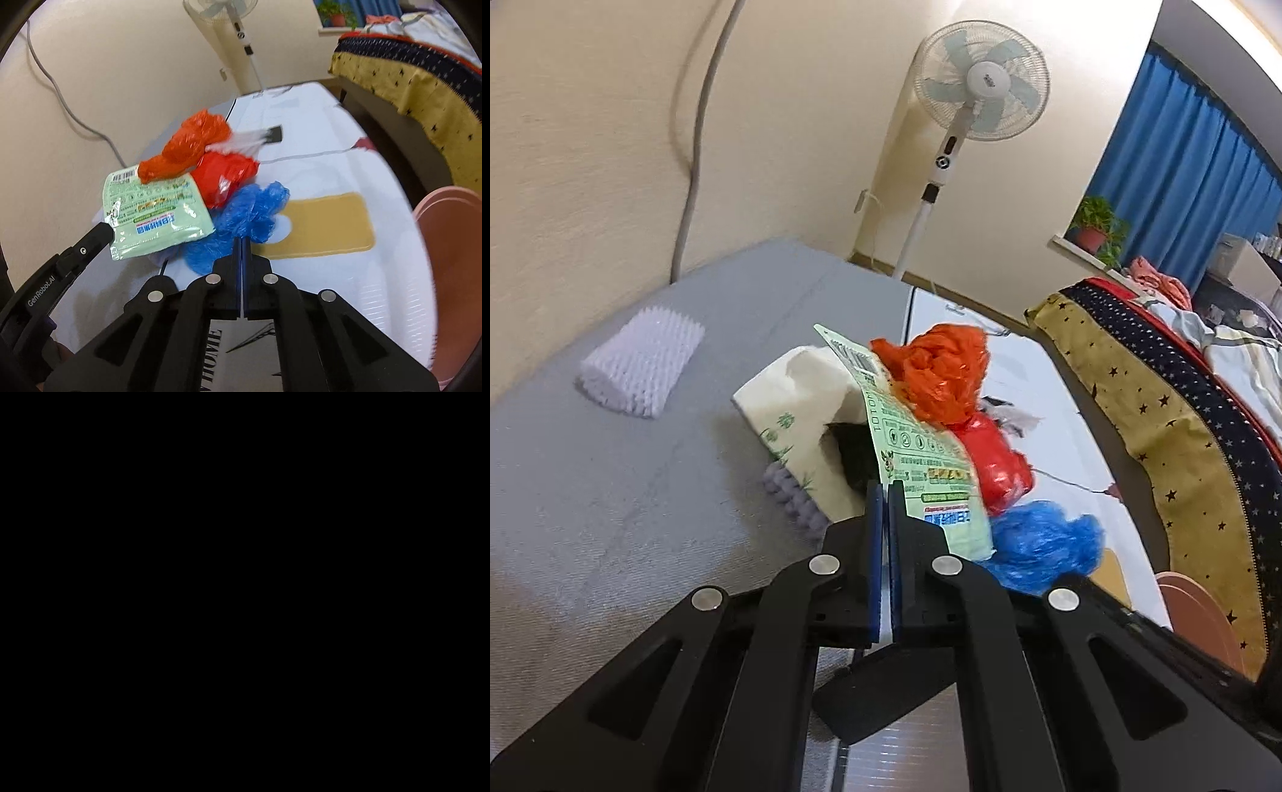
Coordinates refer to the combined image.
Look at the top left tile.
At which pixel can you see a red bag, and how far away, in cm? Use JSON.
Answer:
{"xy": [226, 178], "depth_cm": 16.9}

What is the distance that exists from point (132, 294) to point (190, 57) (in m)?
0.938

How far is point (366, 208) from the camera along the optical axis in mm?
131

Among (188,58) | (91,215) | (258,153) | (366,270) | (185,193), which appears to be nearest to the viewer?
(366,270)

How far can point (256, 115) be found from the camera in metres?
0.337

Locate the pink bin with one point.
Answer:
[452, 241]

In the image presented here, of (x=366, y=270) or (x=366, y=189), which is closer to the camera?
(x=366, y=270)

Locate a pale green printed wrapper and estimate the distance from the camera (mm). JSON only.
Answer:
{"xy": [157, 211], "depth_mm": 155}

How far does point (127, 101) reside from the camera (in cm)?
37.6

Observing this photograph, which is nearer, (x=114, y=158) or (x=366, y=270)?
(x=366, y=270)

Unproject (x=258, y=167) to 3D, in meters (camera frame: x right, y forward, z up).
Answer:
(0.017, 0.188, 0.031)

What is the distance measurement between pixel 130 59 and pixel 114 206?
1.677 feet

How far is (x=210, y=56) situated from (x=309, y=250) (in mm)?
1192

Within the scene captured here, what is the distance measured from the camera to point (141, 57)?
15.56 inches

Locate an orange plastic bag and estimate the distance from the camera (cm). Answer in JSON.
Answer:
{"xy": [187, 148], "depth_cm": 19.8}

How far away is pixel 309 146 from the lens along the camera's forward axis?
0.704 ft

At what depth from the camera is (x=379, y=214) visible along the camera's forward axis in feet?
0.401

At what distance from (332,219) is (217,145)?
146 mm

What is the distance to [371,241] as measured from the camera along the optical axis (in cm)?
11.2

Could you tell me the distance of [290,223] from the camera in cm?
15.3

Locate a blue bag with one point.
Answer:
(250, 211)

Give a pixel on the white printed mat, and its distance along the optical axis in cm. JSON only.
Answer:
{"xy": [316, 145], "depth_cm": 21.2}

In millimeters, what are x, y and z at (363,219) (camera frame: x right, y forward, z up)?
(100, 127, -17)
